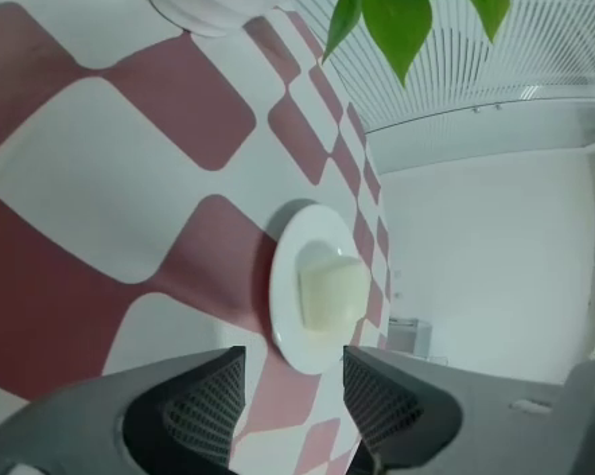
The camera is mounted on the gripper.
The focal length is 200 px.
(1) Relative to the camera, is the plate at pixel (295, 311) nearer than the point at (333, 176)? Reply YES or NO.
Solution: YES.
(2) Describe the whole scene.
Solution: A gripper's two ribbed black fingers reach in from the bottom of a tilted, wide-angle view. Beyond them, a pale block sits on a white plate on a red and white checked surface. Green leaves hang at the top, and there is a pale wall and a slatted surface in the background.
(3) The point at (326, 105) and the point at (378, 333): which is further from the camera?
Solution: The point at (378, 333).
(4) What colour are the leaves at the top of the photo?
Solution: Bright green.
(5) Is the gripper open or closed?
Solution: It is open.
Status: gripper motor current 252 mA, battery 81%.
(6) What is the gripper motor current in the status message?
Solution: The gripper motor current is 252 mA.
